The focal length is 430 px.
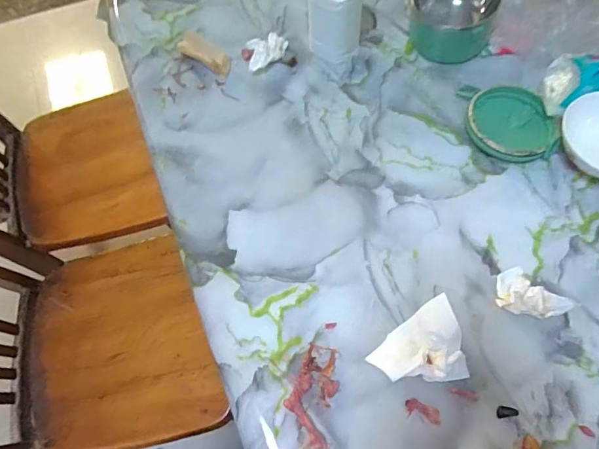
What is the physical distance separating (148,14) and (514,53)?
68.7cm

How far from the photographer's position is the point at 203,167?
687mm

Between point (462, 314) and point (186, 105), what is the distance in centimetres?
55.2

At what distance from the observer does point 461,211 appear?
638 mm

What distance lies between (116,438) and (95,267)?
359 mm

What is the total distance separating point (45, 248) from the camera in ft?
3.455

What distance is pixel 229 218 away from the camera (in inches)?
25.54

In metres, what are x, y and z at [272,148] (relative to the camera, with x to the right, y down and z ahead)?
(-0.043, -0.122, 0.706)

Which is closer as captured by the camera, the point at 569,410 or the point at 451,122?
the point at 569,410

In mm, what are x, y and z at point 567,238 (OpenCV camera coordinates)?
(388, 20, 610)

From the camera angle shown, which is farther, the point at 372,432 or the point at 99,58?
the point at 99,58

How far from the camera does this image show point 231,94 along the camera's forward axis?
2.464 feet

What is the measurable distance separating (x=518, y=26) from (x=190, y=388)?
914mm

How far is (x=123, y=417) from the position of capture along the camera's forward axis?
84.6cm

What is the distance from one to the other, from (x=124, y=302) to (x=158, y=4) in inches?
24.04

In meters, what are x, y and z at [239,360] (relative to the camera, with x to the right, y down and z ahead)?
(-0.075, 0.173, 0.556)

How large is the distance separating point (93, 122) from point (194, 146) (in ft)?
2.004

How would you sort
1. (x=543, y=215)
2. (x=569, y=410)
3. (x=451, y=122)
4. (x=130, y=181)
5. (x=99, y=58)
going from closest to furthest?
(x=569, y=410)
(x=543, y=215)
(x=451, y=122)
(x=130, y=181)
(x=99, y=58)

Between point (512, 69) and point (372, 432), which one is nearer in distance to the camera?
point (372, 432)

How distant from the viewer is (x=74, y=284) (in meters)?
0.977

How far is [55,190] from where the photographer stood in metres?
1.086

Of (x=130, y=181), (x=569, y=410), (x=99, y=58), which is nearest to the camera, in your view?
(x=569, y=410)

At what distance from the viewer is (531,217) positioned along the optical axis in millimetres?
626
